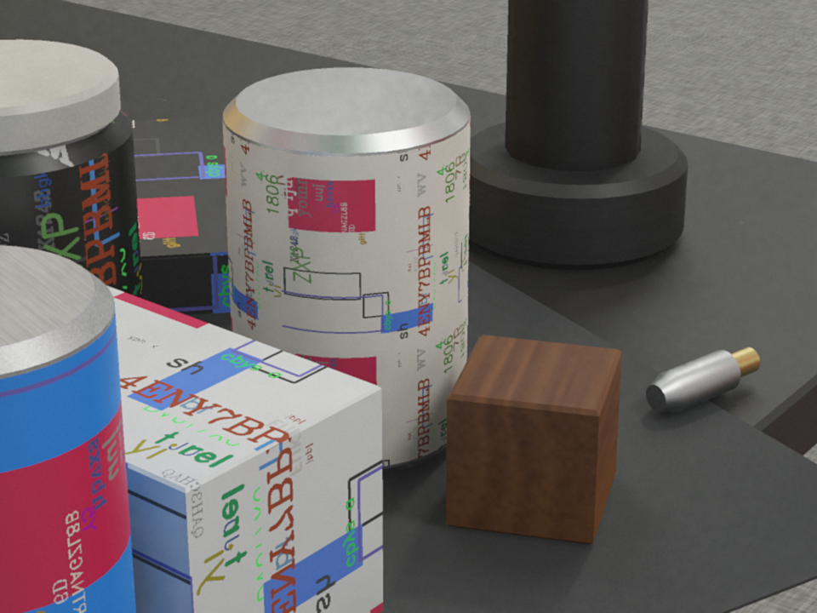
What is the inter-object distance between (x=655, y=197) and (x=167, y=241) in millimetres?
187

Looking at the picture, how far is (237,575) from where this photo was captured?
0.455m

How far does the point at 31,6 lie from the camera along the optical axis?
1087 mm

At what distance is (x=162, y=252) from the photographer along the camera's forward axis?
2.235ft

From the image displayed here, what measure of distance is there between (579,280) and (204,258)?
0.145 metres

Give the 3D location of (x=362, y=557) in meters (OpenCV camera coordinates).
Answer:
(-0.012, 0.066, 0.494)

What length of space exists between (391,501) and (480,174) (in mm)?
204

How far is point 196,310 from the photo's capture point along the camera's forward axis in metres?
0.688

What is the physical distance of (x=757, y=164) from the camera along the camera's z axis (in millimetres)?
840

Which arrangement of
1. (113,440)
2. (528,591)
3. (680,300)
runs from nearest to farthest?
(113,440) < (528,591) < (680,300)

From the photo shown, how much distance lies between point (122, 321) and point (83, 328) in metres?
0.128

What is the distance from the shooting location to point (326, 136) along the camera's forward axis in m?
0.533

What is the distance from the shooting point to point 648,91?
361.2 cm

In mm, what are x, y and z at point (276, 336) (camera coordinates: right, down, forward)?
(-39, 9, 561)

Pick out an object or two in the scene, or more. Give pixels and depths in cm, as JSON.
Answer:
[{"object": "can", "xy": [356, 235], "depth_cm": 54.1}]

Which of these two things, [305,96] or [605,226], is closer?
[305,96]

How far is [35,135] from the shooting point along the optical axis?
563 mm
